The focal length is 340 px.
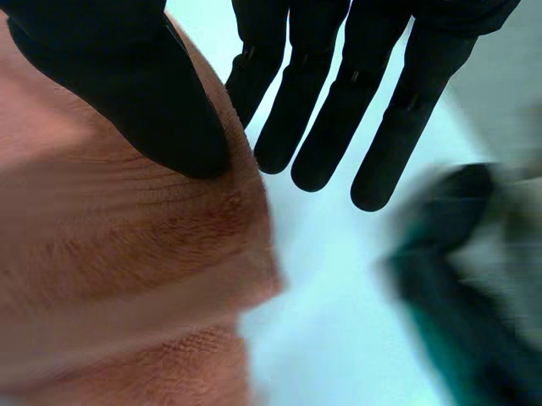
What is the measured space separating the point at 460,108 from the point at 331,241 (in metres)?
0.40

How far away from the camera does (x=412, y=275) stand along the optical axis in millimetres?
283

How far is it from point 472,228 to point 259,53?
21.7 centimetres

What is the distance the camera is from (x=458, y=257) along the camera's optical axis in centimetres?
26.0

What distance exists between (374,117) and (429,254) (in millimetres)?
163

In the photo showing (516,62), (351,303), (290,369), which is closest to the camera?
(290,369)

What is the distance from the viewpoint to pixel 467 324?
0.856 ft

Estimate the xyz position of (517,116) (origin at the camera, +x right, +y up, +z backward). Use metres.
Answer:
(0.410, 0.138, -0.542)

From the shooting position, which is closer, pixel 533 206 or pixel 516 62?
pixel 533 206

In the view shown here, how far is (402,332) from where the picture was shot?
27.1cm

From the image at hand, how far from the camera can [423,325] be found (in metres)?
0.28

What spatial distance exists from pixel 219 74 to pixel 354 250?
179 millimetres

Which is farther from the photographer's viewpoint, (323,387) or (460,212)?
(460,212)

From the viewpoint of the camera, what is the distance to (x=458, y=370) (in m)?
0.27

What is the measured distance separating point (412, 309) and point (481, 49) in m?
0.48

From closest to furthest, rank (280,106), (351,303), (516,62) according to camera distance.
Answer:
1. (280,106)
2. (351,303)
3. (516,62)

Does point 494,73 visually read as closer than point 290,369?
No

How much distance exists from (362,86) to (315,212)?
14.9 cm

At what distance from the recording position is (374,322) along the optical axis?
0.849 ft

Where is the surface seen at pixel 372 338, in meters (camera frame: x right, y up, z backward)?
(0.079, -0.105, -0.252)

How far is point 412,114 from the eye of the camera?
0.379ft

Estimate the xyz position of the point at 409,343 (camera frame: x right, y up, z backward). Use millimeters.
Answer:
(115, -118, -271)

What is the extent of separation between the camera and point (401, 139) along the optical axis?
0.12m
